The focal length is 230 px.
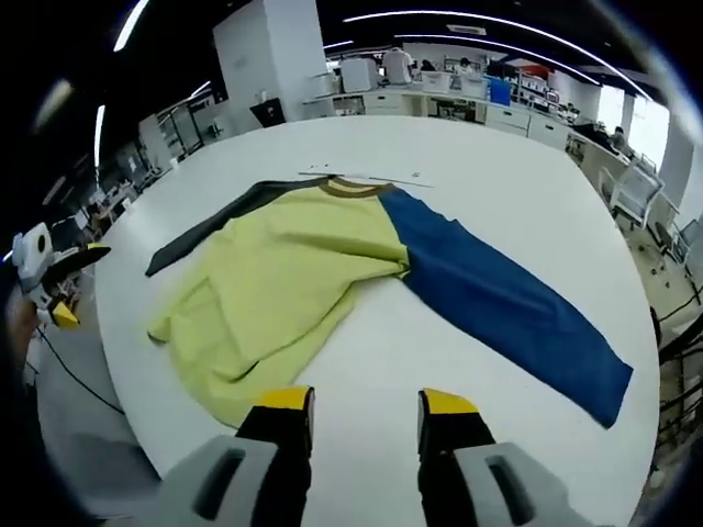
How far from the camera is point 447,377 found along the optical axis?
17.3cm

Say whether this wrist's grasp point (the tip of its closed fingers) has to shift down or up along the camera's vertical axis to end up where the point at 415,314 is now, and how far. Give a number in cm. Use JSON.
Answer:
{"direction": "up", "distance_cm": 2.4}

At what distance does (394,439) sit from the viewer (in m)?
0.147

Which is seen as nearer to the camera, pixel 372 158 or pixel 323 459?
pixel 323 459

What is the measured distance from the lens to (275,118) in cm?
197.2

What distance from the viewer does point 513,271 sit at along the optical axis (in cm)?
22.6

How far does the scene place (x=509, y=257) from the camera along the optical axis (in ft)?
0.803

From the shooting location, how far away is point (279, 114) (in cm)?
198.5

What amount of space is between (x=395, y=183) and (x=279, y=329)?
1.003 ft

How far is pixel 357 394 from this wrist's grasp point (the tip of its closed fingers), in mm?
62

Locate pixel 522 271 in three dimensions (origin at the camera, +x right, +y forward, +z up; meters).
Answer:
(0.187, 0.225, 0.012)

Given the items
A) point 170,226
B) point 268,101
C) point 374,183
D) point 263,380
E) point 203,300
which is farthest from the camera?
point 268,101

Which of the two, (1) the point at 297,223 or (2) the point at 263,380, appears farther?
(1) the point at 297,223

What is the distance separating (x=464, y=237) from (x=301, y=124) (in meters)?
0.991

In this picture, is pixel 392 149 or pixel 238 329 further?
pixel 392 149

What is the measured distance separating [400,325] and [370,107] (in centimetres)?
233.8

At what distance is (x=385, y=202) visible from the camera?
1.074 ft

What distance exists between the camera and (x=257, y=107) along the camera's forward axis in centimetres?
175.4

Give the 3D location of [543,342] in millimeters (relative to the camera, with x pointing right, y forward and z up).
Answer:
(177, 170, -59)

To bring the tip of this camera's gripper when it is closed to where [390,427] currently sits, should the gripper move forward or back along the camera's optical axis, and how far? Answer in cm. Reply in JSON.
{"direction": "forward", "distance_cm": 2.6}

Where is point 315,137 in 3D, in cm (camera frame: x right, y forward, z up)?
(-15.6, 65.1, 48.1)

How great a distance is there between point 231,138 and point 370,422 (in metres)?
1.653

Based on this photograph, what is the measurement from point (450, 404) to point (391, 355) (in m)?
0.108

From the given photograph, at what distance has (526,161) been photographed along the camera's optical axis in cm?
43.1

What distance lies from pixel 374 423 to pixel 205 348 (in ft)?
0.647

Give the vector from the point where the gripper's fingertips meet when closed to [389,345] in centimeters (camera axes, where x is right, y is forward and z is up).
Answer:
(1.3, 7.2, -0.1)

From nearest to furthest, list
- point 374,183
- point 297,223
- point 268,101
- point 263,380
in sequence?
point 263,380 → point 297,223 → point 374,183 → point 268,101
